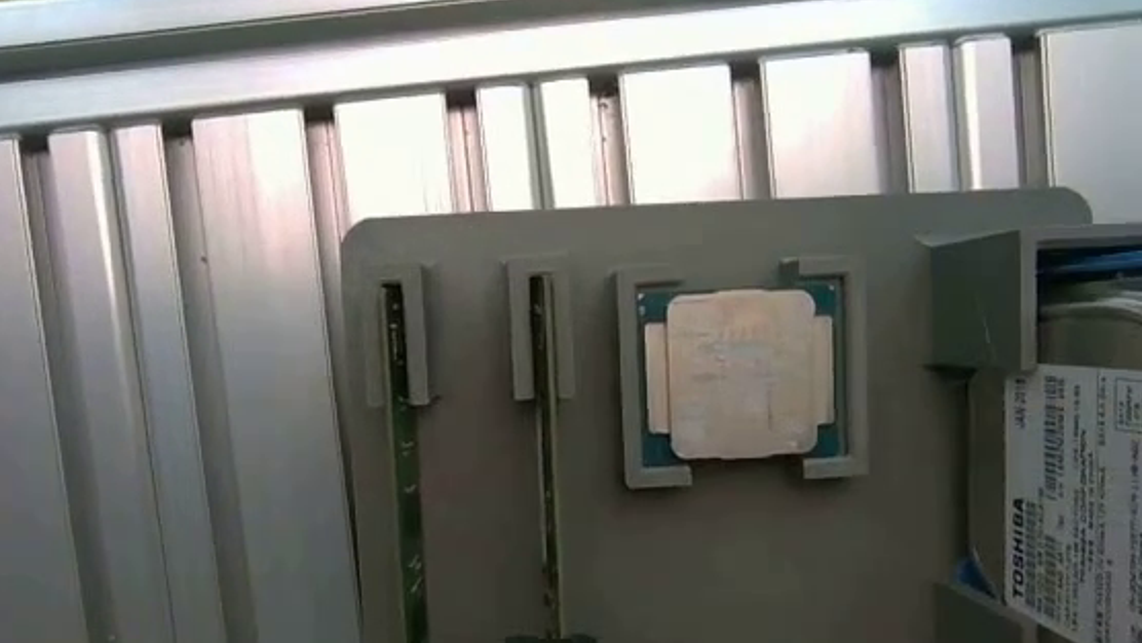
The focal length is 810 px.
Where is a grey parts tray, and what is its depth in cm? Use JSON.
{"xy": [744, 582], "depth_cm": 22.5}
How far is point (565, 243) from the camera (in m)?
0.220
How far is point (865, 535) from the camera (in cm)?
22.5
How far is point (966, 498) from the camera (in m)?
0.225
